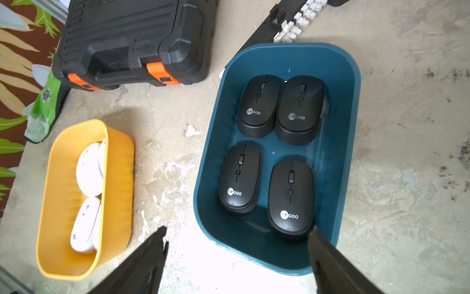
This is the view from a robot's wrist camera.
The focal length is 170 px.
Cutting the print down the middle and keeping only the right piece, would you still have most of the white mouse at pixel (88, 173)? No.
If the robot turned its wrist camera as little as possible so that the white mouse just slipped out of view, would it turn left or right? Right.
